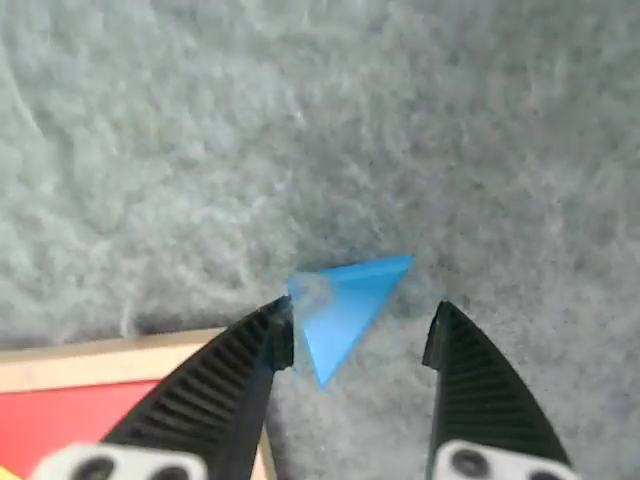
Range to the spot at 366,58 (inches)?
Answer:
4.5
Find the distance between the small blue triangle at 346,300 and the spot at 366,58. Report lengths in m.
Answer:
0.062
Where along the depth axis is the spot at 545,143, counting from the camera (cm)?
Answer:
11.5
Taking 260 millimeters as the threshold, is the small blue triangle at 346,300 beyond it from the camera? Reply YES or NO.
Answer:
NO
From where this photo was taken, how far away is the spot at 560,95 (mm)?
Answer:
112
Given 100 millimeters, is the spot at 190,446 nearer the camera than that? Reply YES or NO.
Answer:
YES
